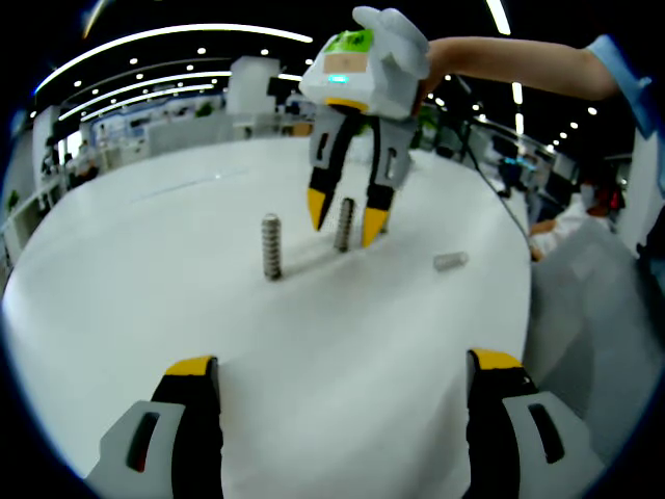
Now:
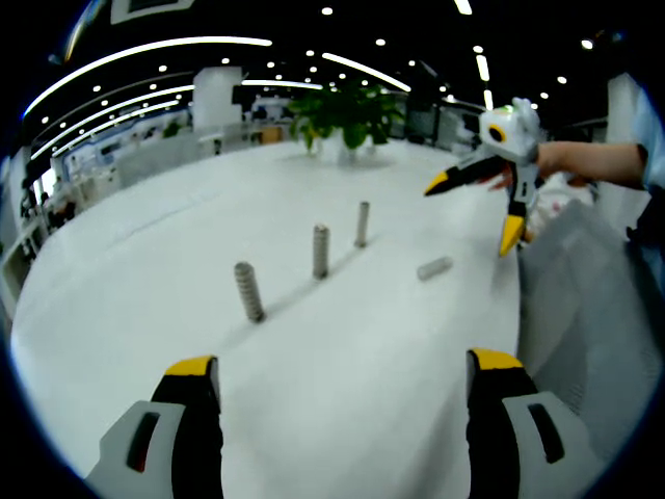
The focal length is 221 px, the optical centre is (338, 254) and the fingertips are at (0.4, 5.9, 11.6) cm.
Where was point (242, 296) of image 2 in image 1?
[264, 249]
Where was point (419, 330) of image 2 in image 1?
[431, 317]
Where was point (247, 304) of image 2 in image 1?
[268, 258]
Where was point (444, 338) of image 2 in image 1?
[454, 324]
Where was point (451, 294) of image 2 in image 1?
[464, 288]
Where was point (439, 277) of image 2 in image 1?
[454, 270]
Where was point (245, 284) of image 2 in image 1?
[271, 236]
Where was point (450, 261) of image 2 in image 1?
[466, 257]
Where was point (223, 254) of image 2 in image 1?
[247, 220]
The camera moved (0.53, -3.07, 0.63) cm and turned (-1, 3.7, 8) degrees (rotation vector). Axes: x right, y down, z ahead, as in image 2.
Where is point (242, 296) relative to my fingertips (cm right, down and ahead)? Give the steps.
Same point in image 1: (264, 249)
Lens distortion: too large to triangulate
Depth by eye ≈ 16.0 cm
Right of the camera ≈ -7.6 cm
Down from the camera ≈ 3.3 cm
Offset = (right, down, depth) − fingertips = (-7.6, 3.3, 16.0) − (0.4, 5.9, 11.6) = (-8.0, -2.6, 4.4) cm
Between the fingers? no
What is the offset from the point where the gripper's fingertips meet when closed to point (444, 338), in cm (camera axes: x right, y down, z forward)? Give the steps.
Same point in image 1: (454, 324)
Lens distortion: too large to triangulate
Depth by eye ≈ 17.0 cm
Right of the camera ≈ 9.3 cm
Down from the camera ≈ 7.4 cm
Offset = (right, down, depth) − fingertips = (9.3, 7.4, 17.0) − (0.4, 5.9, 11.6) = (8.9, 1.5, 5.4) cm
Between the fingers? no
